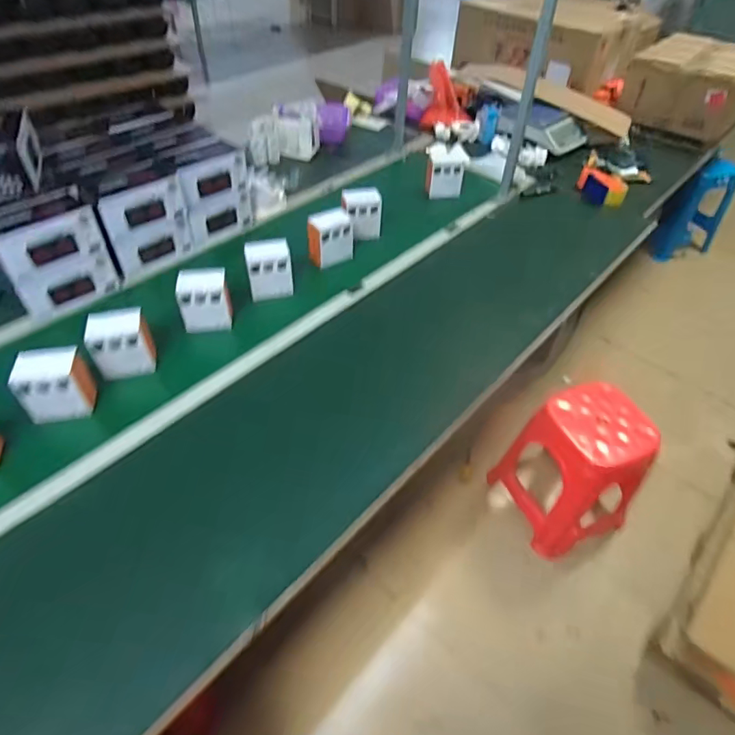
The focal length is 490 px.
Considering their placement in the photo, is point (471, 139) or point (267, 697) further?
point (471, 139)

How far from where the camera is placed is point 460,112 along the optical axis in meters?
1.804

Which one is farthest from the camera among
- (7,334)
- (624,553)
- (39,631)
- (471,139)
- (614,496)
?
(471,139)

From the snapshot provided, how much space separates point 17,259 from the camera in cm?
94.0

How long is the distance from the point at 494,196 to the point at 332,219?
1.791 feet

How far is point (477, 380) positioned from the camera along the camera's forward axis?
1361 mm

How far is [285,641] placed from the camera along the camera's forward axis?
1.246 meters

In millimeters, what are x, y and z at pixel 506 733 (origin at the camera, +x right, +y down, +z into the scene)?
(325, 856, 1148)

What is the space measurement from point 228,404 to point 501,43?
77.12 inches

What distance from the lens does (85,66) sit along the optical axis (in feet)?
5.431

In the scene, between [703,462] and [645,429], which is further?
[703,462]

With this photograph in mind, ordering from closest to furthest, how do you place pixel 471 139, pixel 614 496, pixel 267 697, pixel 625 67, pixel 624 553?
pixel 267 697
pixel 624 553
pixel 614 496
pixel 471 139
pixel 625 67

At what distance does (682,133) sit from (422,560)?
5.458 ft

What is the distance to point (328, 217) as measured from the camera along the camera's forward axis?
3.951 ft

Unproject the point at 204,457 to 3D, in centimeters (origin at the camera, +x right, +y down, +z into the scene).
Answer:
(-33.2, 18.4, 100.4)

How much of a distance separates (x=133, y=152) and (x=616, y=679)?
1.725 meters

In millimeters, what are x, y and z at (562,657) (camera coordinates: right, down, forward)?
(495, 734, 1246)

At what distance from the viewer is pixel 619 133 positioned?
1739mm

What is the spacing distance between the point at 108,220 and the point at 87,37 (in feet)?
3.414

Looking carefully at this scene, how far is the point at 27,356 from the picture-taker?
87.1cm

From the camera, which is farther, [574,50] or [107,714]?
[574,50]

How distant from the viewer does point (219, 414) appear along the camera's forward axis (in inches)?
39.94

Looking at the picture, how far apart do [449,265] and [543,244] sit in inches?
10.21
